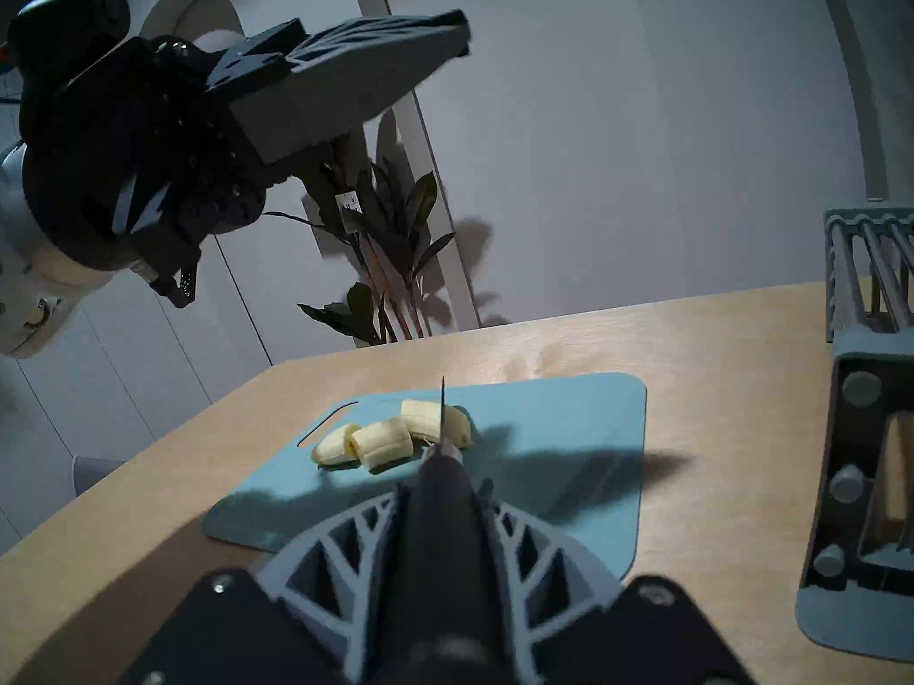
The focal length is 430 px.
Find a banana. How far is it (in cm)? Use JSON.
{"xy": [385, 443], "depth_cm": 26.1}
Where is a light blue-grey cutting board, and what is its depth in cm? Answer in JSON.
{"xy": [557, 443], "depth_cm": 25.2}
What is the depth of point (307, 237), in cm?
189.4
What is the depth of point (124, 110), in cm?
12.2
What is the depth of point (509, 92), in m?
1.32
